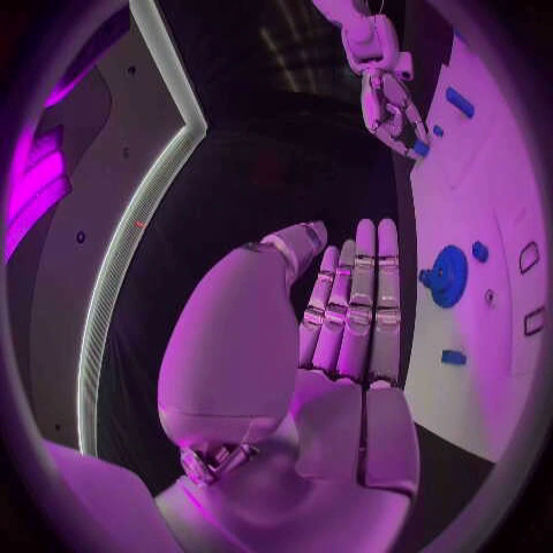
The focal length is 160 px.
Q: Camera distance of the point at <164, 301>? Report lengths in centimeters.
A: 82.4
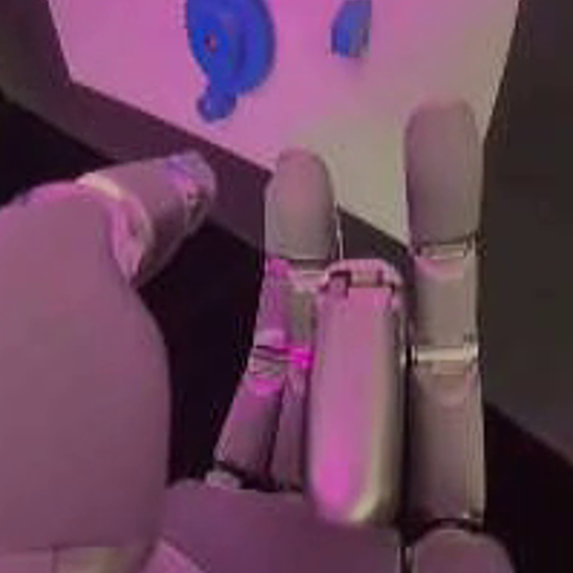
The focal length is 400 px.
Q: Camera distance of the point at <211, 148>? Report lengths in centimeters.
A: 27.6
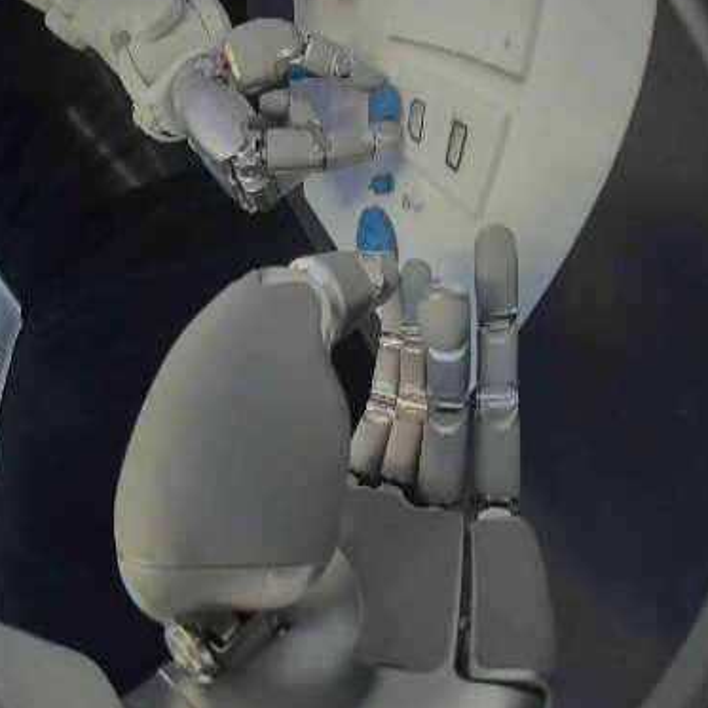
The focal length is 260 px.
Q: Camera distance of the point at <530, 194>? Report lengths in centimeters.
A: 10.4
